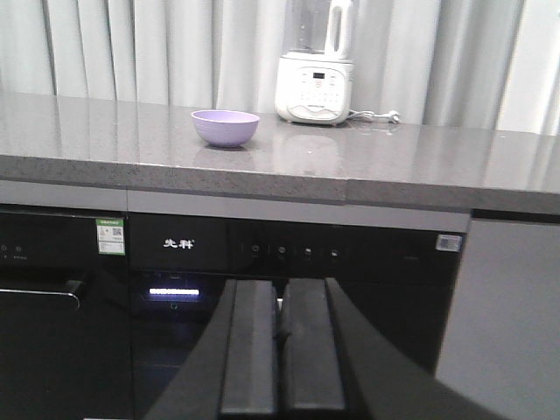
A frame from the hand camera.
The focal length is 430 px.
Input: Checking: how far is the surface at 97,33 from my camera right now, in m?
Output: Close to 1.240 meters.
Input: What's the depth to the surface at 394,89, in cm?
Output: 131.6 centimeters.
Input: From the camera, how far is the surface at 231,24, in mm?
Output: The depth is 1242 millimeters.
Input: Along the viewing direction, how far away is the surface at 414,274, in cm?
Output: The surface at 414,274 sits about 79.9 centimeters away.
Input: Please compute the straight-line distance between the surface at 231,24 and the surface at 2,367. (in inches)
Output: They're about 39.2 inches apart.
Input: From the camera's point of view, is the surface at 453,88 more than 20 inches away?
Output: yes
